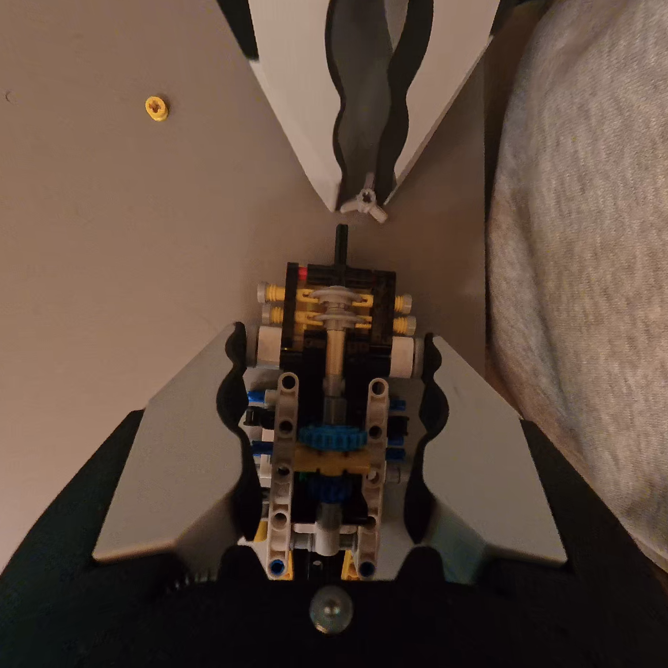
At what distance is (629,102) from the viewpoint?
0.096 metres

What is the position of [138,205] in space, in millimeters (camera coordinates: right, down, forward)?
(-81, -52, 155)

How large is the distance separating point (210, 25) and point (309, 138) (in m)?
0.082

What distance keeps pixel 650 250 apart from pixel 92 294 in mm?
199

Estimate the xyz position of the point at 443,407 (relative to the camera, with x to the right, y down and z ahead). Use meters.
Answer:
(0.029, 0.020, 0.093)

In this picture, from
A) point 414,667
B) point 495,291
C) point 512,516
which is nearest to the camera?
point 414,667

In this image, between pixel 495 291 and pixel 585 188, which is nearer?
pixel 585 188

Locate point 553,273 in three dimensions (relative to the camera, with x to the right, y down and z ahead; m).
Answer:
(0.076, -0.020, 0.125)

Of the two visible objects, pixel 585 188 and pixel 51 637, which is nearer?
pixel 51 637

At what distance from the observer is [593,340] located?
0.391 feet

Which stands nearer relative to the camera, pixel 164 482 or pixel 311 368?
pixel 164 482

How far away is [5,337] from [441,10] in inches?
7.57

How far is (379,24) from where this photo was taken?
163 millimetres

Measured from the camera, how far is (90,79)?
15.3 cm

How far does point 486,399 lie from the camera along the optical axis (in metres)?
0.094

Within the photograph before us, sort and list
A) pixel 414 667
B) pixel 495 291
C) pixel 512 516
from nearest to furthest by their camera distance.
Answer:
pixel 414 667 → pixel 512 516 → pixel 495 291

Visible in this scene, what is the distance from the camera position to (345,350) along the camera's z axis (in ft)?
0.433

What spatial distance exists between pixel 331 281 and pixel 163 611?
107mm

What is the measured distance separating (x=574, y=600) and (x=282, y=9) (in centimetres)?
13.5

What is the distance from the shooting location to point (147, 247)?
0.156 metres

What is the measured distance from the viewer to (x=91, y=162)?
15.3 centimetres

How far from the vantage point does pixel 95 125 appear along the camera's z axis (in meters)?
0.153

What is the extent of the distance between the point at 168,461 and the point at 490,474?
0.069 m
